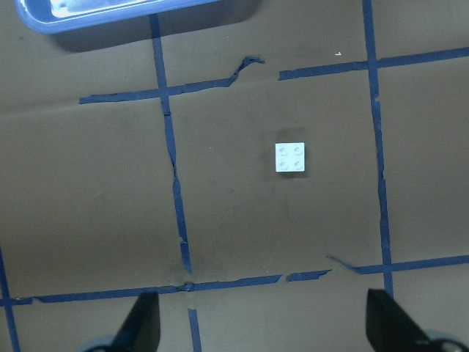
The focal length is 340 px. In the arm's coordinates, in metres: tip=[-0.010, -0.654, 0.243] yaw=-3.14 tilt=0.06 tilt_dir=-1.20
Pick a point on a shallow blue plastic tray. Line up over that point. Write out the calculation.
Shallow blue plastic tray: at (47, 16)
Where the gripper would land: (251, 213)
Error right in the image ≈ -0.225 m
Error up in the image ≈ 0.230 m
Image right, in the arm's axes = (cos(yaw), sin(yaw)) = (cos(-3.14), sin(-3.14)) = (-1.000, -0.002)
Image up, in the arm's axes = (-sin(yaw), cos(yaw)) = (0.002, -1.000)
Move = error right × image right + error up × image up = -0.225 × (-1.000, -0.002) + 0.230 × (0.002, -1.000) = (0.225, -0.230) m
New position = tip + move = (-0.010, -0.654) + (0.225, -0.230) = (0.215, -0.884) m
Distance to move = √(0.225² + (-0.230)²) = 0.322 m
Lined up before the move (within 0.02 m)? 0.322 ≥ 0.02, so no
